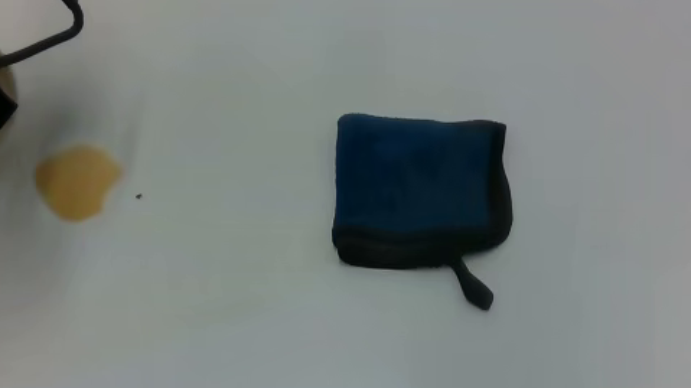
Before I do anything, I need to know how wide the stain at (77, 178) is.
Around 0.055 m.
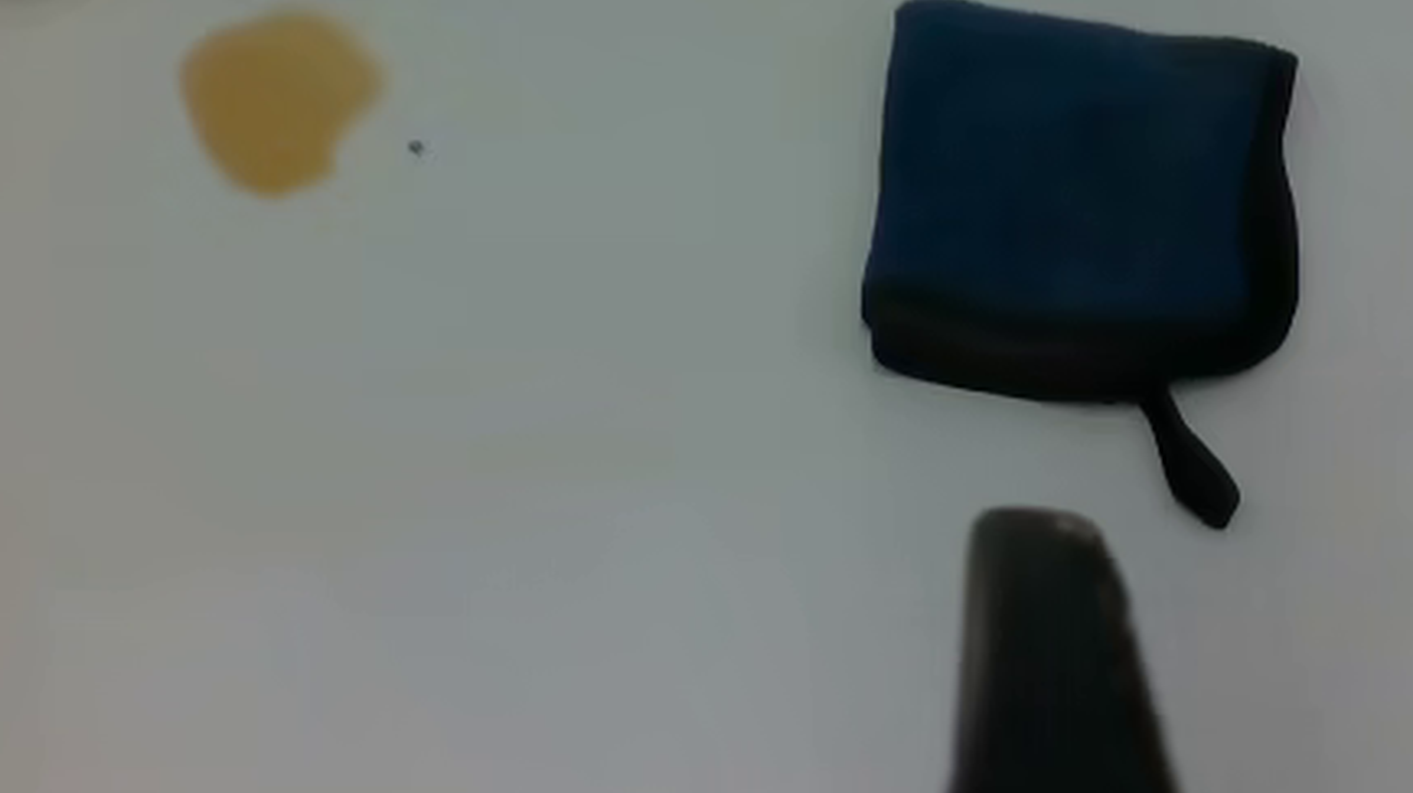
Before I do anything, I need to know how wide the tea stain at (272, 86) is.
Around 0.056 m.
